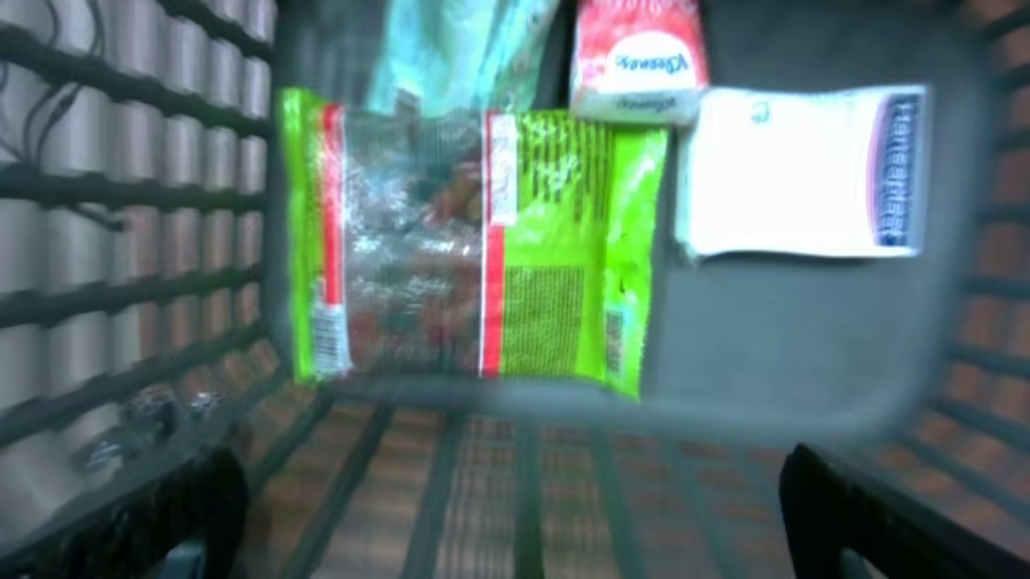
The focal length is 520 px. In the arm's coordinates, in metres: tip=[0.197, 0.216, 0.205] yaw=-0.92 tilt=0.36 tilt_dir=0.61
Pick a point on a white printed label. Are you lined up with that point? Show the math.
White printed label: pixel (502, 121)
Where the gripper would land: (510, 327)
Offset right in the picture: about -0.004 m
Offset up in the picture: about 0.096 m
Picture right, in the arm's axes = (cos(yaw), sin(yaw)) = (cos(-0.92), sin(-0.92)) = (0.606, -0.796)
Picture up, in the arm's axes = (-sin(yaw), cos(yaw)) = (0.796, 0.606)
Move = offset right * picture right + offset up * picture up = -0.004 * (0.606, -0.796) + 0.096 * (0.796, 0.606) = (0.074, 0.061) m
Target = tip + move = (0.197, 0.216) + (0.074, 0.061) = (0.271, 0.277) m
Distance to move = sqrt(0.074^2 + 0.061^2) = 0.096 m
Lined up (within 0.02 m)? 0.096 >= 0.02, so no
